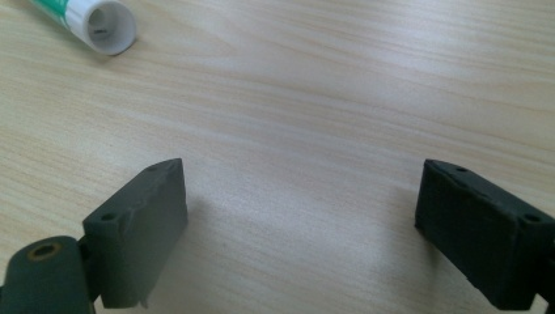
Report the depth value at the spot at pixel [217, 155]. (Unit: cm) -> 11.4 cm
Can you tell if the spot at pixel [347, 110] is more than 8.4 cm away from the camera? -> Yes
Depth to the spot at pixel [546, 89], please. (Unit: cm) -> 13.2 cm
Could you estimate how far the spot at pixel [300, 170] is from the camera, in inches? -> 4.4 in
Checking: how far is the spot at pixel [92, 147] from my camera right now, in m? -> 0.115 m
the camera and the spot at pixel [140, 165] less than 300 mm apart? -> Yes
